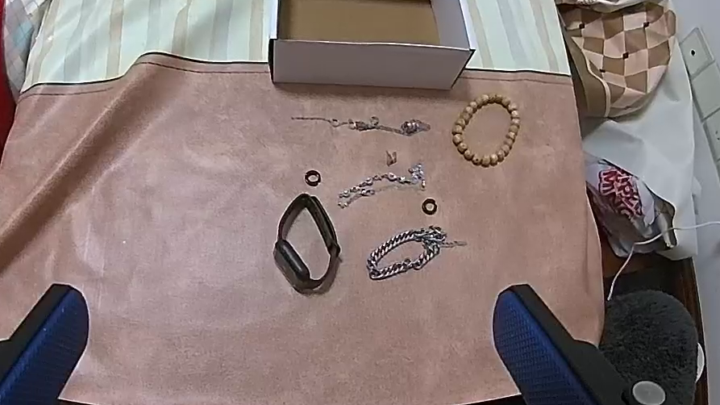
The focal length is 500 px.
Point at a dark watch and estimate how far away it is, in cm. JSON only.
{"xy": [299, 274], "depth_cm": 39.3}
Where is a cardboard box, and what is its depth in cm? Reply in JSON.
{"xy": [357, 16], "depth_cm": 50.8}
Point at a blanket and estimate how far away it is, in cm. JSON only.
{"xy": [156, 158], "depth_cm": 43.4}
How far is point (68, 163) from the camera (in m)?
0.406
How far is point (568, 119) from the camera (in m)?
0.469
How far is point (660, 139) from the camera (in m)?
0.747
